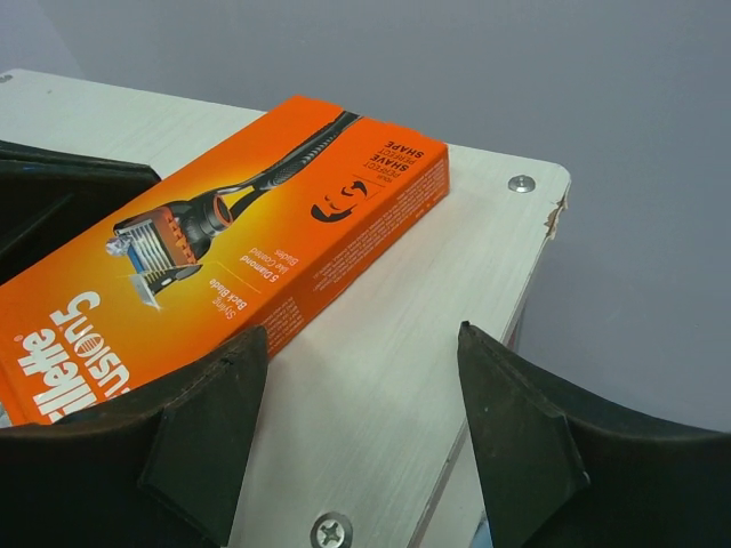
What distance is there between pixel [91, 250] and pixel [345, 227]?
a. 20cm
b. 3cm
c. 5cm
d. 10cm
d
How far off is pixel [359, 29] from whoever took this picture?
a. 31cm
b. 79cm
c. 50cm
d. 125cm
a
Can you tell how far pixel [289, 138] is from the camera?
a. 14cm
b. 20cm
b
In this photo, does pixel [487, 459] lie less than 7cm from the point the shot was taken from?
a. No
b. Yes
a
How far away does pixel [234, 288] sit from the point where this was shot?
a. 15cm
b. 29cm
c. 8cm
a
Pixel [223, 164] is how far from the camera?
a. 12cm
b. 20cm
b
